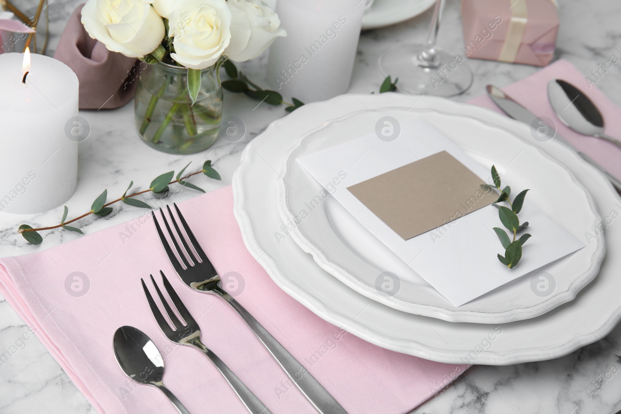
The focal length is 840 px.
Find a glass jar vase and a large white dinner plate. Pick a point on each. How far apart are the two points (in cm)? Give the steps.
Glass jar vase: pixel (177, 109), depth ≈ 63.5 cm
Large white dinner plate: pixel (413, 290), depth ≈ 53.7 cm
Difference across the image ≈ 20.9 cm
Depth difference = 63.5 − 53.7 = 9.8 cm
Distance = √(difference across the image² + depth difference²) = √(20.9² + 9.8²) = 23.1 cm
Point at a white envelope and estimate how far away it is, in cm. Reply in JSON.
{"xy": [446, 243], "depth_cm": 56.4}
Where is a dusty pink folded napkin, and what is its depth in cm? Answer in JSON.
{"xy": [98, 68], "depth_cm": 65.3}
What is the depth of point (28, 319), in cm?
52.4
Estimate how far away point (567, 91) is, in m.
0.752
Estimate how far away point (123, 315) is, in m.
0.532
